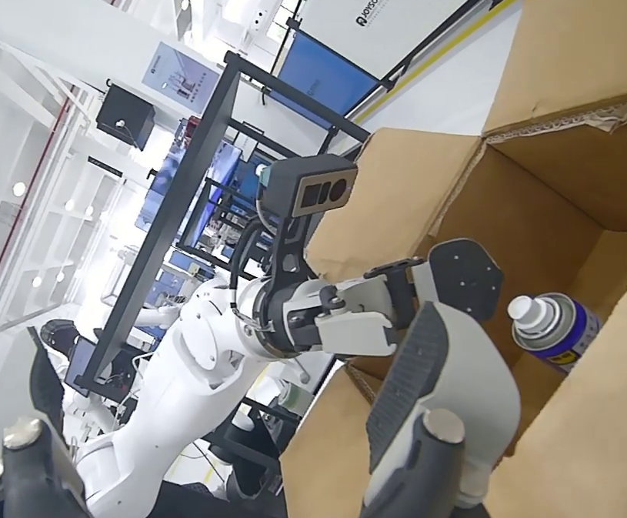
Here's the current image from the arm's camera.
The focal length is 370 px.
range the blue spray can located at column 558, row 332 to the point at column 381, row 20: 3.29 m.
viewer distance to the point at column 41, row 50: 3.15 m.
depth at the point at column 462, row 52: 2.58 m.
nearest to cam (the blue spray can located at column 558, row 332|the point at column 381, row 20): The blue spray can located at column 558, row 332.
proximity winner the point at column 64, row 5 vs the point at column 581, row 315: The point at column 581, row 315.
